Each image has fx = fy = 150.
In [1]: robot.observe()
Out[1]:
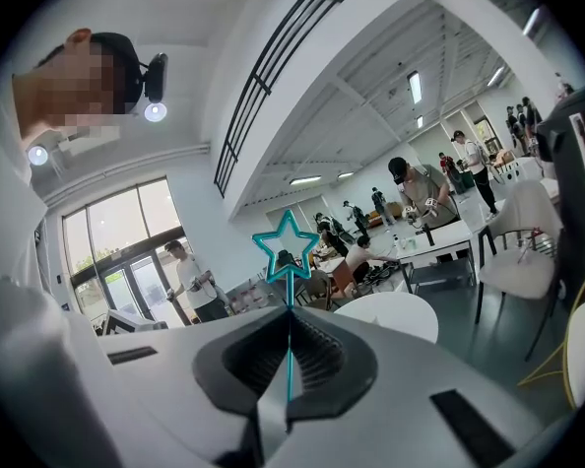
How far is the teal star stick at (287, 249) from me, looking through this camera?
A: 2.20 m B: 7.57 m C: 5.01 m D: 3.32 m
C
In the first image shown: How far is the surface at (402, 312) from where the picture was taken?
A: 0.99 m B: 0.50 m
B
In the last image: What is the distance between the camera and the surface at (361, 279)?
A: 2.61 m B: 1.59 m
A
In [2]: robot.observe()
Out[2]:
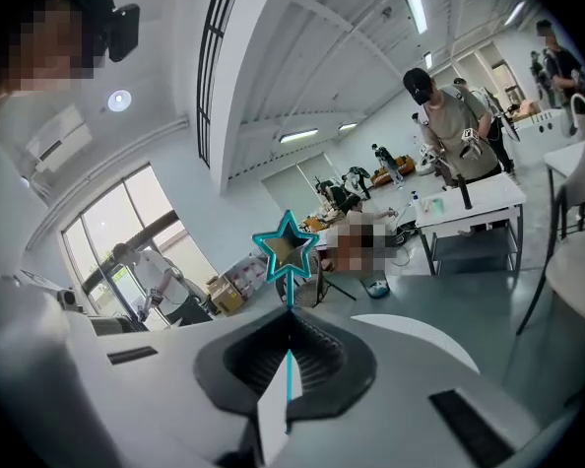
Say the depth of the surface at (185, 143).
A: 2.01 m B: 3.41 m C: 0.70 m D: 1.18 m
B
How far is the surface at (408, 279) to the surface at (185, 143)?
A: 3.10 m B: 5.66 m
B
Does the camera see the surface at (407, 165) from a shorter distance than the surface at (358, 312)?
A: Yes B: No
B
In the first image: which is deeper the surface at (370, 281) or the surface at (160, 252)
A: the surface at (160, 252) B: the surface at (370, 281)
A
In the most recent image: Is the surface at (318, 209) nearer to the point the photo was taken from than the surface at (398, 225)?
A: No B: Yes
A
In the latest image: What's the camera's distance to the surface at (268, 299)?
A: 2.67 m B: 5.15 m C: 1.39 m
A
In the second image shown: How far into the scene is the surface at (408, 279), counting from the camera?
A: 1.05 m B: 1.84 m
A
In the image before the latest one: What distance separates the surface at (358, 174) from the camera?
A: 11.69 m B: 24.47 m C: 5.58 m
C
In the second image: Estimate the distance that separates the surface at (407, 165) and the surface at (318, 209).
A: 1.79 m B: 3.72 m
B
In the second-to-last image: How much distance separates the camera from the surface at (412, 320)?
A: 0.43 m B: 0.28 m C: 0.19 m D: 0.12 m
A
